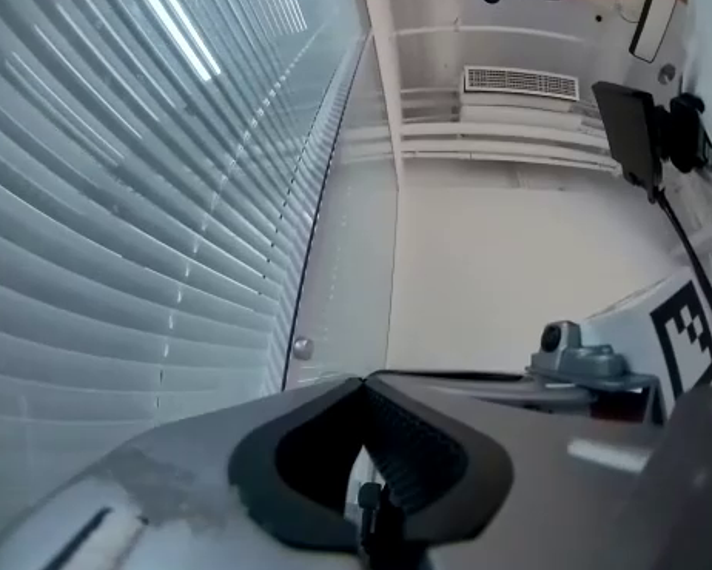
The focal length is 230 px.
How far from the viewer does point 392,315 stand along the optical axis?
1716 millimetres

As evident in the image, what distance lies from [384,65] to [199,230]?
4.771 ft

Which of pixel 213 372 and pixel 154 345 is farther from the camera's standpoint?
pixel 213 372

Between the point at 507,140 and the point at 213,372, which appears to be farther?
the point at 507,140

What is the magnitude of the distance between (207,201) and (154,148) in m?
0.067

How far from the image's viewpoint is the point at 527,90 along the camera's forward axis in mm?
1170

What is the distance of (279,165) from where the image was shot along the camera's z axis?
29.1 centimetres

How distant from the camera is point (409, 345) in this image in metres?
1.636

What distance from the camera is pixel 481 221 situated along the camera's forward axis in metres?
1.848

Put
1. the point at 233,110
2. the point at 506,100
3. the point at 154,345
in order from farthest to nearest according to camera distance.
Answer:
the point at 506,100 > the point at 233,110 > the point at 154,345

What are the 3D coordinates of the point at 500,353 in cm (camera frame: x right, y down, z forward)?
(103.6, 51.7, 152.3)

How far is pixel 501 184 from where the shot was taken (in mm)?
1934

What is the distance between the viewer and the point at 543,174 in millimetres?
1897

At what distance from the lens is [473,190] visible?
6.418ft

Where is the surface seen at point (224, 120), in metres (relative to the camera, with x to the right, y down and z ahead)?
(-0.138, -0.166, 0.185)

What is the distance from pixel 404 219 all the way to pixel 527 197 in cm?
127.0

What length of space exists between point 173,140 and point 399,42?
2.424 metres

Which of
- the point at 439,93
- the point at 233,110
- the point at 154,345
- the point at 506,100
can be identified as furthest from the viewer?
the point at 439,93

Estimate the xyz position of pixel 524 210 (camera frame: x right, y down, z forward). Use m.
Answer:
(1.579, -0.661, 1.814)

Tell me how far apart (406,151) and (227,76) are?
1952 mm

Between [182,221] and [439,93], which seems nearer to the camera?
[182,221]

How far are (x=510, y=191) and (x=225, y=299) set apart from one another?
8.223ft

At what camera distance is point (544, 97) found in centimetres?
120.0
